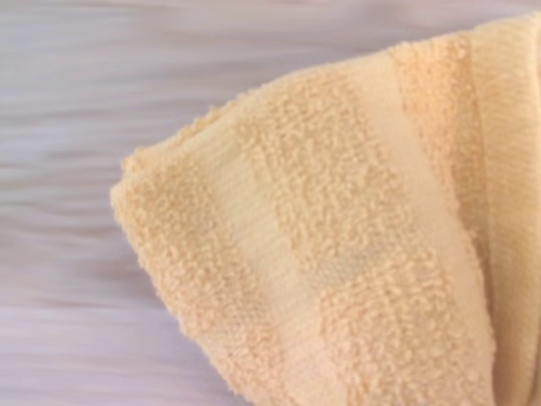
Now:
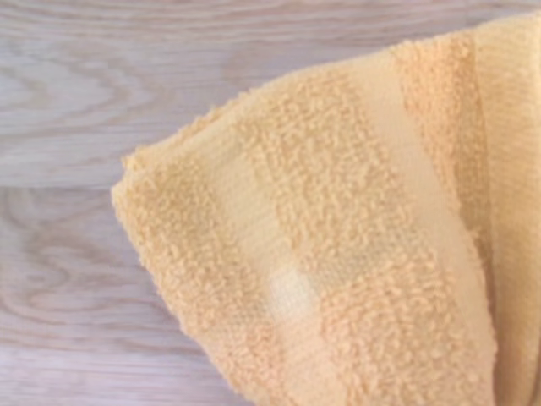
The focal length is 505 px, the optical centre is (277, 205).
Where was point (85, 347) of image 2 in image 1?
out of view
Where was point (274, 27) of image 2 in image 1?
out of view
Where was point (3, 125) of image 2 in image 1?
out of view
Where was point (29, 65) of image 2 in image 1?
out of view
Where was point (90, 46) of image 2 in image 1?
out of view
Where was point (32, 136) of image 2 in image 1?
out of view
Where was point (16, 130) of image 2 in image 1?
out of view
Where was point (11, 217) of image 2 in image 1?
out of view
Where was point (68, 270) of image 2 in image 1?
out of view
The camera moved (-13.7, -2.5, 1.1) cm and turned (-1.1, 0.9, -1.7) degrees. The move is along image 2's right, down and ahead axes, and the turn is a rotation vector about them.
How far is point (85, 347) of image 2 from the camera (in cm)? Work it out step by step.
In image 1: out of view, so can't triangulate
Depth ≈ 16.3 cm
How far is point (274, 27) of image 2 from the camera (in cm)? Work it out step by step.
In image 1: out of view, so can't triangulate
Depth ≈ 17.2 cm
